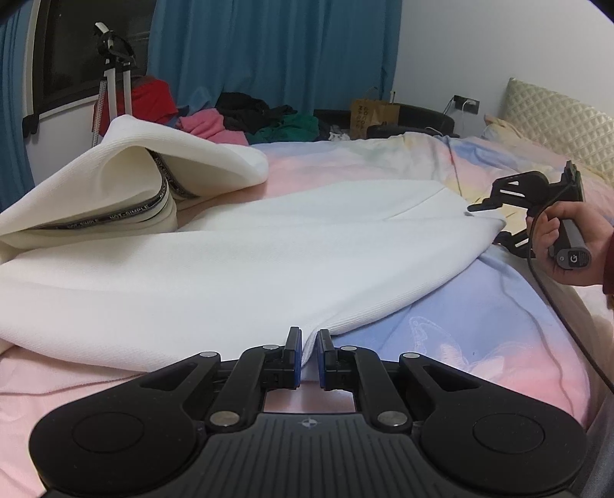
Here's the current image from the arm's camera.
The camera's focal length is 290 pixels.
> Depth to the tripod near <111, 87>, please. A rough figure will do.
0.7 meters
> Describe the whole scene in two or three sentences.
A large piece of pale fabric is spread over a bed with a pastel patterned cover, and a black two-jawed gripper is in the foreground. At the right, a person's hand holds another black gripper device that is at the edge of the fabric. Behind the bed are curtains, a window, a stand and a pile of clothes or cloths.
> Kindly provide the distance between the spot at pixel <241, 127> and the tripod near <111, 87>. A rough figure will do.
0.7 meters
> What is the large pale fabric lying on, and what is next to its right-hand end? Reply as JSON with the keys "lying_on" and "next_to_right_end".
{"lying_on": "a bed with a patterned cover", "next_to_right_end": "a black hand-held gripper"}
> Camera-to-spot at pixel <241, 127> range? A rough figure will do.
1.2 meters
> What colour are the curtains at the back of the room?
The curtains are blue.
> depth from camera for the point near <374, 114>
A rough figure will do.
1.5 meters
